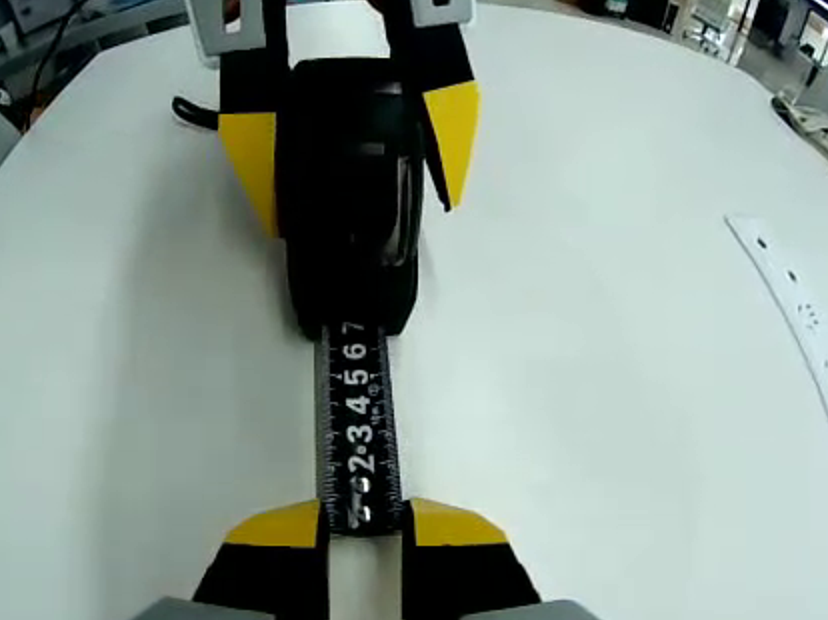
<question>Width of the black tape measure at (355, 395) greater than 10 mm? (yes/no)</question>
<answer>yes</answer>
<question>i need the depth for the black tape measure at (355, 395)</question>
<answer>approximately 131 mm</answer>
